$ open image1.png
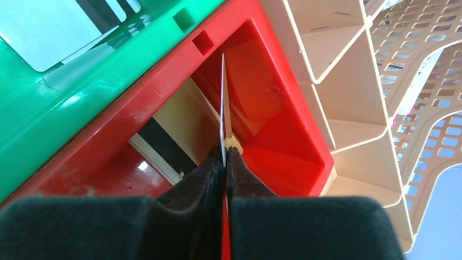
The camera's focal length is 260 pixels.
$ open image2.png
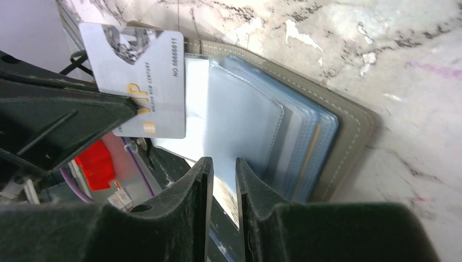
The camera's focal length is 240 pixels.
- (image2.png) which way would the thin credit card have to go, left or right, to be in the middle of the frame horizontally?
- Right
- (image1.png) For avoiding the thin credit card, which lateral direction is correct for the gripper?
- Right
